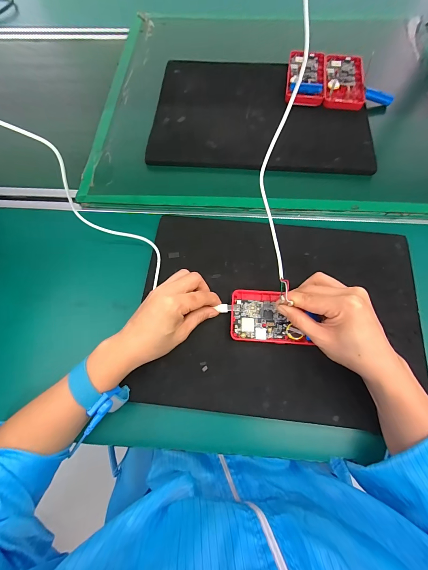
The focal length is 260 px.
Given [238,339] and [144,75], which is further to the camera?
[144,75]

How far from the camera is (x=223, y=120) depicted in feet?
1.404

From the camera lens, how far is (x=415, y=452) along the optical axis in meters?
0.234

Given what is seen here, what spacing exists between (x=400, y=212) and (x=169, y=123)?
37.6 cm

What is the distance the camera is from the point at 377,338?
24.3 centimetres

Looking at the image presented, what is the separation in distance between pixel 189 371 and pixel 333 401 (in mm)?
167

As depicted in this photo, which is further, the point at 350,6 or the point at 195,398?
the point at 350,6

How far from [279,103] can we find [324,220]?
0.709 feet

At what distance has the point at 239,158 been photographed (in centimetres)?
40.3

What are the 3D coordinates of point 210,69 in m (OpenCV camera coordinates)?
(-0.007, -0.391, 0.479)

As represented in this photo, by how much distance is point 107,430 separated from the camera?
30.3 centimetres

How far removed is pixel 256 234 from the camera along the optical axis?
1.205 feet

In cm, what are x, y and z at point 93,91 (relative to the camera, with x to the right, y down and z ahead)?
(-24.7, -39.8, 54.4)

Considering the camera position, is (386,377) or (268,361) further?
(268,361)

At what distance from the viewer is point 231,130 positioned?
16.45 inches

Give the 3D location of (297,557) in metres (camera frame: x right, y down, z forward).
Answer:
(0.055, 0.179, 0.174)

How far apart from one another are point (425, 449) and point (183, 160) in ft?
1.468

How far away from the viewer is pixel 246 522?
7.85 inches

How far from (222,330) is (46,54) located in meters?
0.711

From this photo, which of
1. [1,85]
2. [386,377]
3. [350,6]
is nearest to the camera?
[386,377]

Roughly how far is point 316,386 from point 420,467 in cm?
10.5

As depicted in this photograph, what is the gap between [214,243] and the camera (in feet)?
1.221

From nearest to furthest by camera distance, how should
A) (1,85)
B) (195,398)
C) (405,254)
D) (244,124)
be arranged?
1. (195,398)
2. (405,254)
3. (244,124)
4. (1,85)
